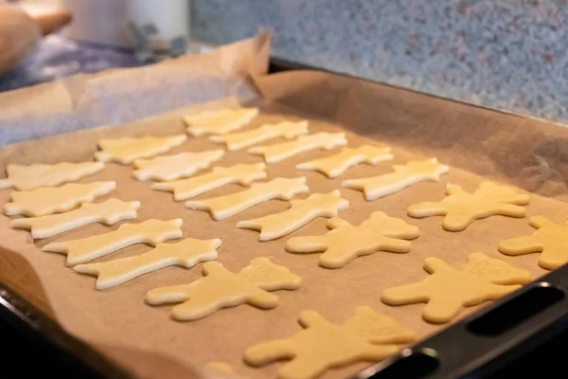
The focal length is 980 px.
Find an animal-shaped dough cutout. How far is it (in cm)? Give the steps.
Location: (225, 289)
Edge pixels: (148, 302), (299, 278)
Apparent span = sqrt((299 - 148)^2 + (302 - 278)^2) = 153 px
Actual span: about 6.8 cm
Distance from the camera = focal length * actual span / apparent span = 980 * 6.8 / 153 = 43.6 cm
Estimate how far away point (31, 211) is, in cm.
51.2
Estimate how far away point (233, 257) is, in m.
0.473
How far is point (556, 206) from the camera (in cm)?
52.4
